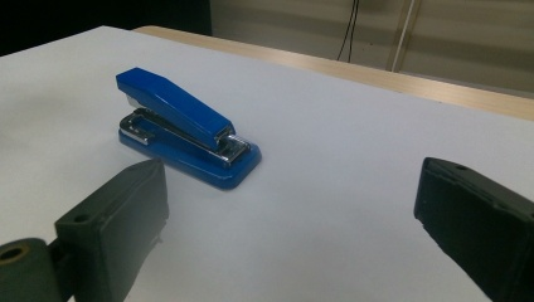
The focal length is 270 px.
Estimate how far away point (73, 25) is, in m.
0.784
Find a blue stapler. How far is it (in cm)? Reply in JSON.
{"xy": [173, 128], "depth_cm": 22.5}
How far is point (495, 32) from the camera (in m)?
1.095
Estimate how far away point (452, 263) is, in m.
0.159
